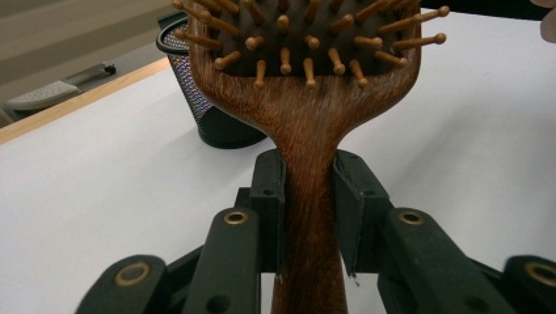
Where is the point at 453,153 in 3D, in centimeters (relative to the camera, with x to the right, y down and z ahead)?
(14.1, -0.3, 22.8)

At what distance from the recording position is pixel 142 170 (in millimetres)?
261

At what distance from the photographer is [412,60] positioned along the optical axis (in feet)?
0.28

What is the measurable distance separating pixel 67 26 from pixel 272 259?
1426 mm

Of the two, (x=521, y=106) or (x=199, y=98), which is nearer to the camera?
(x=199, y=98)

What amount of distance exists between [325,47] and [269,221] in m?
0.05

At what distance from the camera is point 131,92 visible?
377 mm

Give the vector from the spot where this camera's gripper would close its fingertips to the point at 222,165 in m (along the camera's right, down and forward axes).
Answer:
(-0.059, 0.000, 0.139)

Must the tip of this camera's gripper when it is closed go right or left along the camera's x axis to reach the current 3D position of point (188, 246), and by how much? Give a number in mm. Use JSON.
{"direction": "left", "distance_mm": 72}

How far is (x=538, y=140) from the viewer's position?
22.6 cm

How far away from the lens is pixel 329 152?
88 mm

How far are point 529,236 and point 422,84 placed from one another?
7.26 inches

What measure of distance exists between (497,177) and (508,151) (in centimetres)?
3.4

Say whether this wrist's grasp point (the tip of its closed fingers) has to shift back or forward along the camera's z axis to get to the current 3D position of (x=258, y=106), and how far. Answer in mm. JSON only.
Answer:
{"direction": "back", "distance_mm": 26}

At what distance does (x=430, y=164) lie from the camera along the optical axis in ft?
0.73

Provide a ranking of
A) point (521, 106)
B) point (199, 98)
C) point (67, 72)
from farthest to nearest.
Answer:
point (67, 72), point (521, 106), point (199, 98)

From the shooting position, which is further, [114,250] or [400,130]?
[400,130]

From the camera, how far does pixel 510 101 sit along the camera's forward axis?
0.27 metres

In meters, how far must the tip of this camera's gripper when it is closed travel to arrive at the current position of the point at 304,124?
0.03

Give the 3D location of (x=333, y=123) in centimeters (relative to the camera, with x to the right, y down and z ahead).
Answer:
(1.7, -1.0, 8.6)

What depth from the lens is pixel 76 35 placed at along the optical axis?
114.0 cm

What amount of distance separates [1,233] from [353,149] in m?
0.29

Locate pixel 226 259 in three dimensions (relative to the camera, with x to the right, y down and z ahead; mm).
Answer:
(-10, 20, 55)

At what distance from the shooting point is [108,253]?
7.89 inches

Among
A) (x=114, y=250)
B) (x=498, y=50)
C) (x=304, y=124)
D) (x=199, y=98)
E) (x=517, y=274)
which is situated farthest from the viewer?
(x=498, y=50)

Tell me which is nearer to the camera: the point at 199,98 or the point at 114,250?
the point at 114,250
